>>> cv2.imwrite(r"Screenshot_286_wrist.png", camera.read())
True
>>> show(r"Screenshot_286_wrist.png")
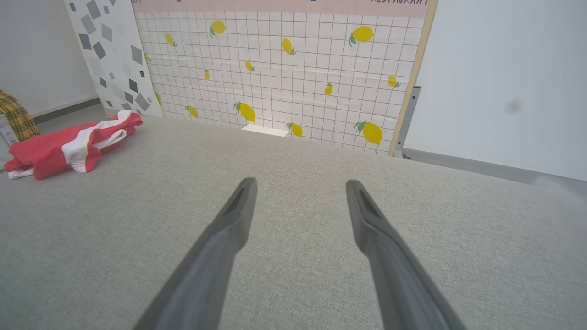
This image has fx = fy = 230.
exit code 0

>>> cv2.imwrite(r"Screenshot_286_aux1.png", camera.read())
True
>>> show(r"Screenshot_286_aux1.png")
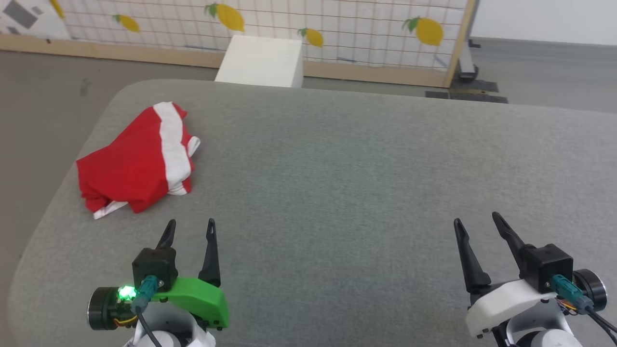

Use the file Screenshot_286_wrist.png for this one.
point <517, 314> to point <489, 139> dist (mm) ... 989
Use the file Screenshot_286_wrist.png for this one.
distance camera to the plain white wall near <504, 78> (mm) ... 822
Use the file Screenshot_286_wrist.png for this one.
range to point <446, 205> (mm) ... 332
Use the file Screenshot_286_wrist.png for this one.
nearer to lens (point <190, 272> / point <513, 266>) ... point <190, 272>
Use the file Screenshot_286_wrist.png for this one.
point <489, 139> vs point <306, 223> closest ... point <306, 223>
